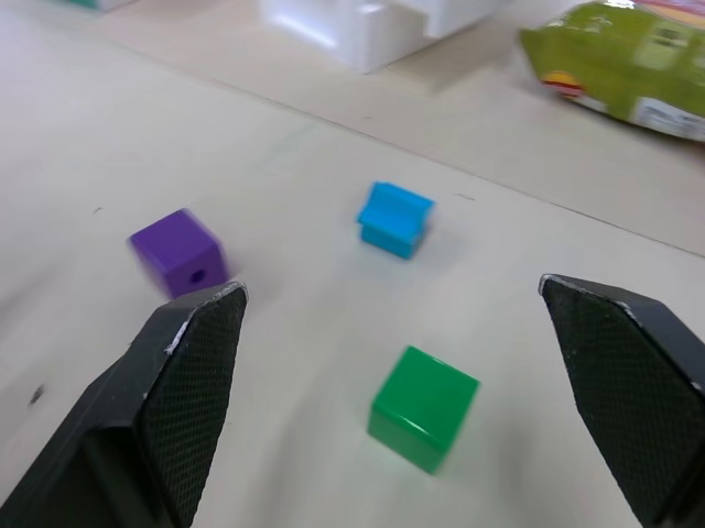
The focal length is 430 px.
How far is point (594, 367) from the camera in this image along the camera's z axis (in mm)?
81

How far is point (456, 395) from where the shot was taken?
143mm

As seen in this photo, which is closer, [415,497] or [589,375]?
[589,375]

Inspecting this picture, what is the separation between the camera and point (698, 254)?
23.3cm

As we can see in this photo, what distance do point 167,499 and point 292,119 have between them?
0.280 metres

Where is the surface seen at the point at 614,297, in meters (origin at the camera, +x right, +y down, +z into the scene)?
(0.047, 0.007, 0.077)

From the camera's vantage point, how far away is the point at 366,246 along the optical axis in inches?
8.94

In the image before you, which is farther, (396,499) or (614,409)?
(396,499)

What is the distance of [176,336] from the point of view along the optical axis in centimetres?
6.8

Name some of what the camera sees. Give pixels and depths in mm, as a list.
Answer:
- darker green block [424, 406]: 142 mm

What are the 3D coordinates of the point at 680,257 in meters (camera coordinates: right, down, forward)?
(0.181, -0.001, 0.234)

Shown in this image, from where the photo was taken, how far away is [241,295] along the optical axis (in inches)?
4.06

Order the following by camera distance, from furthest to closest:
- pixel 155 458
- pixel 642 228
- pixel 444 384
1. pixel 642 228
2. pixel 444 384
3. pixel 155 458

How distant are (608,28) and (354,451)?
0.296m

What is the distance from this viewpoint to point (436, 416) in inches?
5.49

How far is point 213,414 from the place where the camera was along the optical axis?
8.0cm

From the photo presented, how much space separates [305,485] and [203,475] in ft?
0.273
